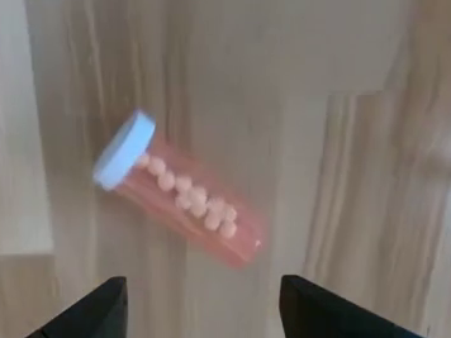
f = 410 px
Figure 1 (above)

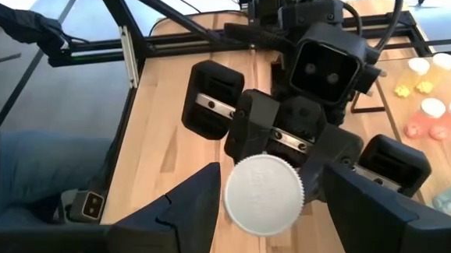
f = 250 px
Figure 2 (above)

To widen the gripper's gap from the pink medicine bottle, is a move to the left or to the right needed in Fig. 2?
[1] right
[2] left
2
